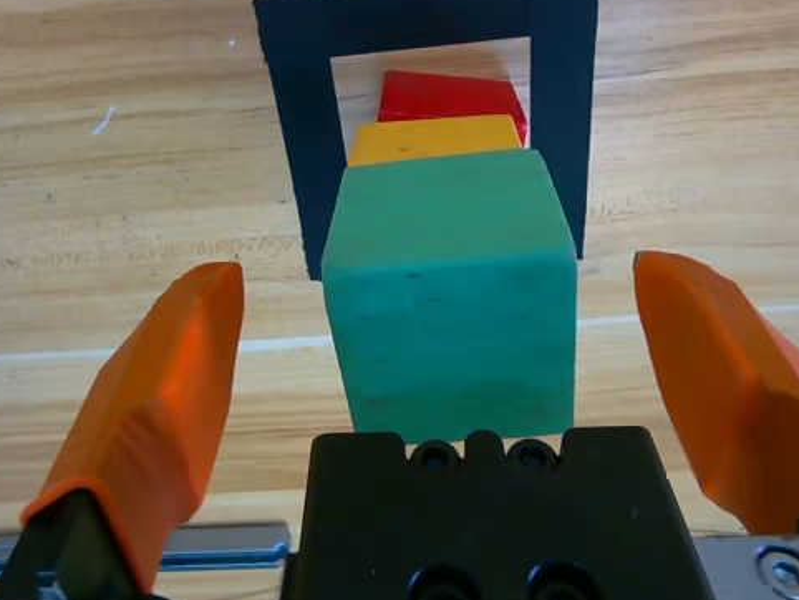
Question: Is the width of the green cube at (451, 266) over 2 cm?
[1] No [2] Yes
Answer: [2] Yes

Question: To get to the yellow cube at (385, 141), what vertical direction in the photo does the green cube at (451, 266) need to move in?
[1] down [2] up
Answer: [2] up

